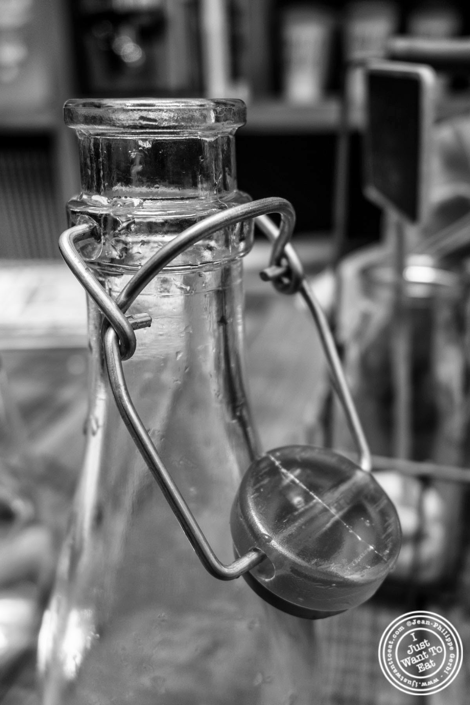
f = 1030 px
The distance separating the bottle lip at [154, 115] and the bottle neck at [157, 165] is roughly 11mm.
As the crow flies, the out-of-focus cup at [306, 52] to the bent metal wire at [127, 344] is 913mm.
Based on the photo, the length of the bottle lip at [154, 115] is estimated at 34mm.
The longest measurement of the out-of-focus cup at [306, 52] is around 98mm.
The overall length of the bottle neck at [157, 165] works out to 30mm.
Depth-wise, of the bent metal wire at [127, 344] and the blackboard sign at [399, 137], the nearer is the bent metal wire.
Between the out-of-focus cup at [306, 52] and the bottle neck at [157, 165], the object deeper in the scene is the out-of-focus cup.
